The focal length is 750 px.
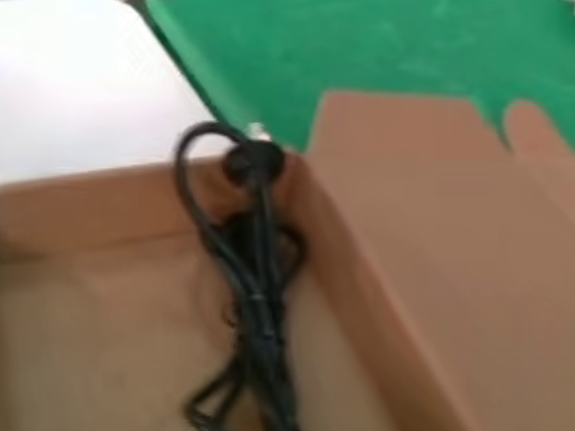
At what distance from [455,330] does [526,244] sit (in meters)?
0.11

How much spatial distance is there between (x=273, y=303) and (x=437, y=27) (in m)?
0.39

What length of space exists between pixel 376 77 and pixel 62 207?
283 mm

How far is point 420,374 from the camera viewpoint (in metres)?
0.36

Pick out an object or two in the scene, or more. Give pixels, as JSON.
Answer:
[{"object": "cord", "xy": [240, 340]}]

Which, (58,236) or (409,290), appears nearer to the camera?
(409,290)

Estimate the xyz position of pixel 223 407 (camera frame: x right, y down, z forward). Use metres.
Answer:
(-0.030, 0.092, 0.373)

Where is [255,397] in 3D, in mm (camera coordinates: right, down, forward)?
(-14, 84, 357)

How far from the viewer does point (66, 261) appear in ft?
1.44

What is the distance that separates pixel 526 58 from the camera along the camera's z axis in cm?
64.8

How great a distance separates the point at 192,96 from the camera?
1.897 ft

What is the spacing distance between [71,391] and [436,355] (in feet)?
0.58

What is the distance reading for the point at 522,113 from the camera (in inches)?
21.72

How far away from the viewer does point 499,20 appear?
0.70 m

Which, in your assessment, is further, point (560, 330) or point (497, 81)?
point (497, 81)

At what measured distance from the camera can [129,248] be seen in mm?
452

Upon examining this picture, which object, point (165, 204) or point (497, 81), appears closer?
point (165, 204)

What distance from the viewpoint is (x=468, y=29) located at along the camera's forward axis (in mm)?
678
